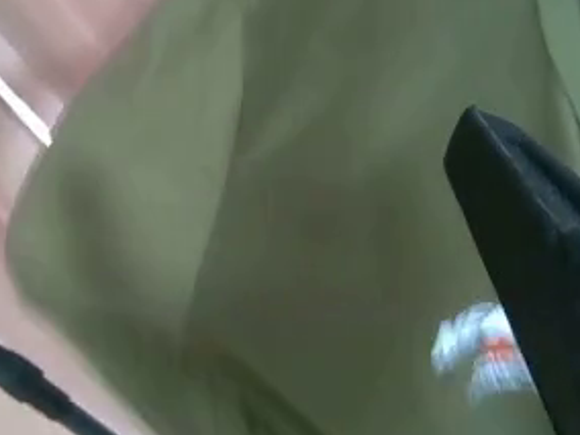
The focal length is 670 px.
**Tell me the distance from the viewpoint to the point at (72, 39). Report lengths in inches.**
25.7 inches

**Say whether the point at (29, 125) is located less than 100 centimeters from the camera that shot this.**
yes

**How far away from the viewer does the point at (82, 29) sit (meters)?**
0.654 meters

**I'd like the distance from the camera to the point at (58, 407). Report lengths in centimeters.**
57.4 centimeters

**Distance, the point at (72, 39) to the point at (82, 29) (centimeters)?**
1.5 centimeters

